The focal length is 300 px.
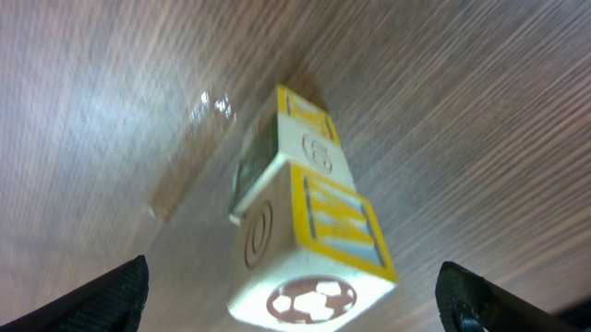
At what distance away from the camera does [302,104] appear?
0.421 feet

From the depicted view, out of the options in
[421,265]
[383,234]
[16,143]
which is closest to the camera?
[16,143]

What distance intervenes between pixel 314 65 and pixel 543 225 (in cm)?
19.4

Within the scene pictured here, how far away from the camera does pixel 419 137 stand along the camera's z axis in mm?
153

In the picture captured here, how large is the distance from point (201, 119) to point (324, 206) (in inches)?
3.50

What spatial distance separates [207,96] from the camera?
0.134 meters

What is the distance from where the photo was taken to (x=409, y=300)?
0.247 metres

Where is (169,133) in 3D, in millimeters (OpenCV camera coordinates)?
(-59, -15, 144)

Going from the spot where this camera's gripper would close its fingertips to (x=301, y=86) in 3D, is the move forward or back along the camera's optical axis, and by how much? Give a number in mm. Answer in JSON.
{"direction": "forward", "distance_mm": 38}

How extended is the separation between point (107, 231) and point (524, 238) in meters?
0.277

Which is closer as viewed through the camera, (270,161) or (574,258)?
(270,161)

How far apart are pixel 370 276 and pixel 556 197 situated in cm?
18.9

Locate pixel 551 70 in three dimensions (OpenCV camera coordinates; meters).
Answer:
(0.118, -0.043, 0.135)

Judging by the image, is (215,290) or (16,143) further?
(215,290)

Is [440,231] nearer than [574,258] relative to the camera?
Yes

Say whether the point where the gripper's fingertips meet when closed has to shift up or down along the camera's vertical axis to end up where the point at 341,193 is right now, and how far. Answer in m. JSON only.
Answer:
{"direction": "up", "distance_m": 0.027}

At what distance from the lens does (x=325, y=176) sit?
88mm

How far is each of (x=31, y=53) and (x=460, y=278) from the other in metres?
0.174

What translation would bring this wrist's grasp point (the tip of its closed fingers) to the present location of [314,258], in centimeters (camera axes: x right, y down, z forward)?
(0.5, -1.6, -3.4)

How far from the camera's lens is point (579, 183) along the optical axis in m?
0.179

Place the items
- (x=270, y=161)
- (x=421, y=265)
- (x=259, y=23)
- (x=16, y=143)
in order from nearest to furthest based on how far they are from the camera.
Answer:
(x=270, y=161)
(x=259, y=23)
(x=16, y=143)
(x=421, y=265)

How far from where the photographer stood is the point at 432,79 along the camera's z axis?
13.4cm

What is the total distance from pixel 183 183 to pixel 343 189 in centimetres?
10.6

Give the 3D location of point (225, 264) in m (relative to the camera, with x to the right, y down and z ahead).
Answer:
(-0.046, 0.068, 0.206)

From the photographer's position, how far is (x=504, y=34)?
0.408ft

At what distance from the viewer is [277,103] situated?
114 millimetres

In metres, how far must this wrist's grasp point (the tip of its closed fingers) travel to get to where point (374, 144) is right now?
0.085
